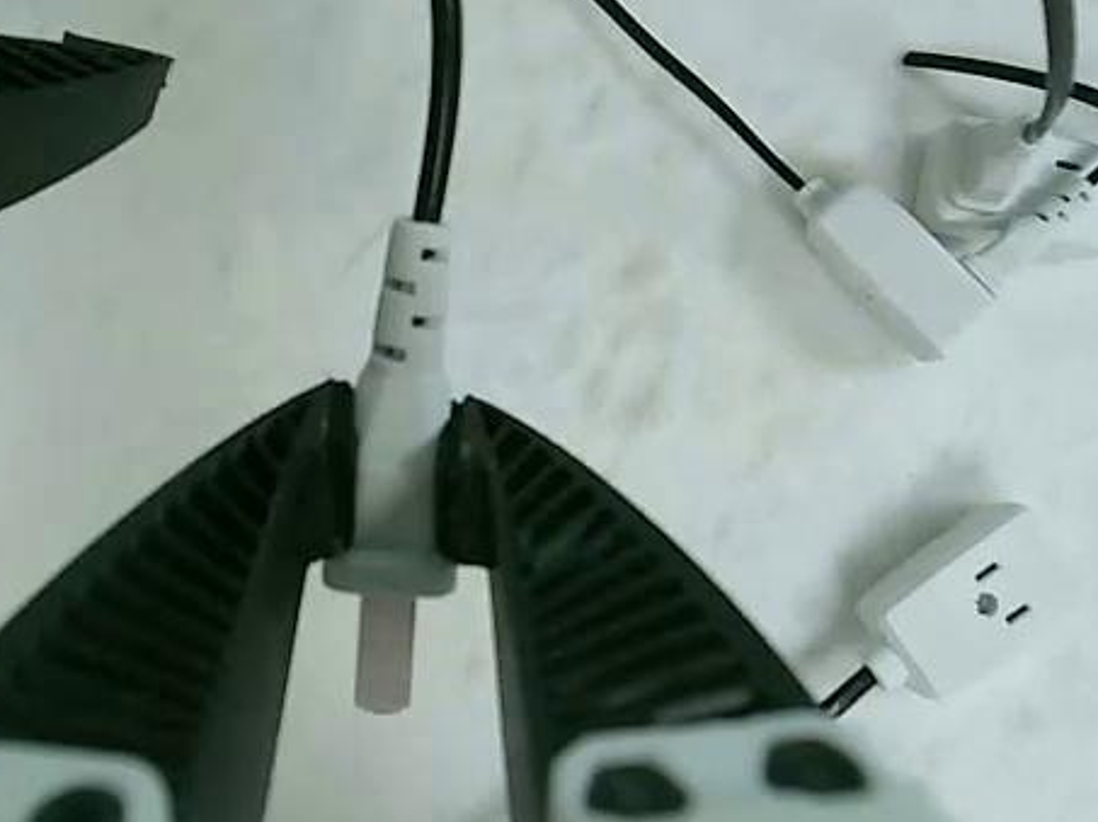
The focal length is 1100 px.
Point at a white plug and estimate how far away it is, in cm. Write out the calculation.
Position in the image: (978, 595)
Endpoints: (876, 675), (1048, 544)
Apparent size = sqrt((1048 - 876)^2 + (675 - 544)^2) = 216 px
Real size ≈ 5.6 cm
Depth = focal length * real size / apparent size = 1100 * 5.6 / 216 = 28.5 cm
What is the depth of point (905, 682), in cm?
28.2
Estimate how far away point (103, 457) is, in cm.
30.5
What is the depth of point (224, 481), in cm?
11.5
